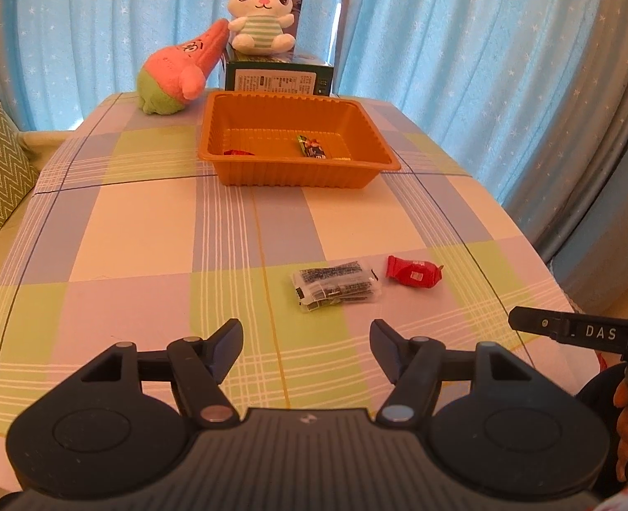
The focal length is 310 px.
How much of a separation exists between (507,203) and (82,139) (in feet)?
4.767

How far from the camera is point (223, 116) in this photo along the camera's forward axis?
0.474 metres

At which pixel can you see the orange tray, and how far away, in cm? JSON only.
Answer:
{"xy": [291, 177], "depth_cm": 40.4}

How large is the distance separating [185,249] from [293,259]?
4.74 inches

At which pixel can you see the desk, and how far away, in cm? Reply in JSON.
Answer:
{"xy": [142, 220], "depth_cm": 33.4}

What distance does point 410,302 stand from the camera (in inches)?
12.90

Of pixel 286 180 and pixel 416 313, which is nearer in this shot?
pixel 416 313

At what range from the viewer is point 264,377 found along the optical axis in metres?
0.243

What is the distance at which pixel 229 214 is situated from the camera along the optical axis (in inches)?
14.54

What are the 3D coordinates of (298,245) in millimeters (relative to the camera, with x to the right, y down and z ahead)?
(-17, -12, 356)

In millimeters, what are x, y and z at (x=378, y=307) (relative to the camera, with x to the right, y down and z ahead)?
(67, 54, 316)

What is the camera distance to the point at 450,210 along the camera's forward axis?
0.469 meters

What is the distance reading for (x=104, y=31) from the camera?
60.3cm

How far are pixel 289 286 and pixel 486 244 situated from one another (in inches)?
12.47

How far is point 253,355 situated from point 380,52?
878 mm

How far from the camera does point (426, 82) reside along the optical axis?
80.1cm

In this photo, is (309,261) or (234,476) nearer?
(234,476)

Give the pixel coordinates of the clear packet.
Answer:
(336, 286)

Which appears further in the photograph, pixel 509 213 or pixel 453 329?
pixel 509 213

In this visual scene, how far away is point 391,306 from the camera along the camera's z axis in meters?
0.319
